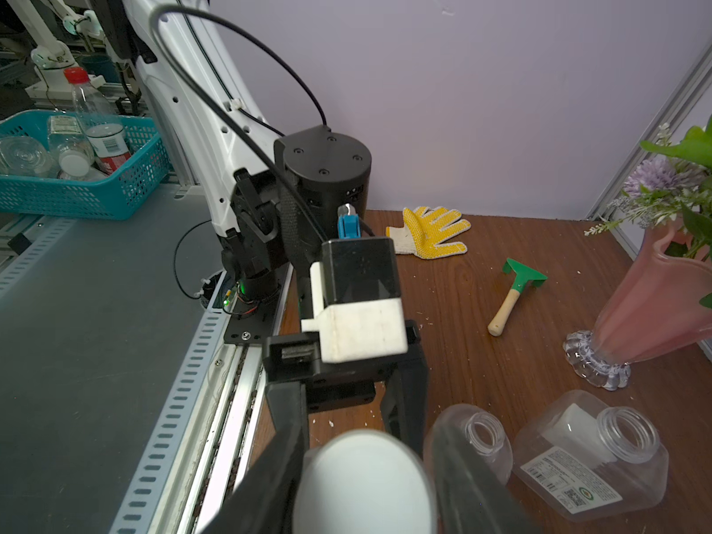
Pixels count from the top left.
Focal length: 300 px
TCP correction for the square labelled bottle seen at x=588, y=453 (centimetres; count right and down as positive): [+21.0, +17.4]
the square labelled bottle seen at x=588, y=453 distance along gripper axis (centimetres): 11.4
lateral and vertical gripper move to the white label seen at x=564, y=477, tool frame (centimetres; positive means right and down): [+21.3, +22.9]
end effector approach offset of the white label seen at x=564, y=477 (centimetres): 12.6
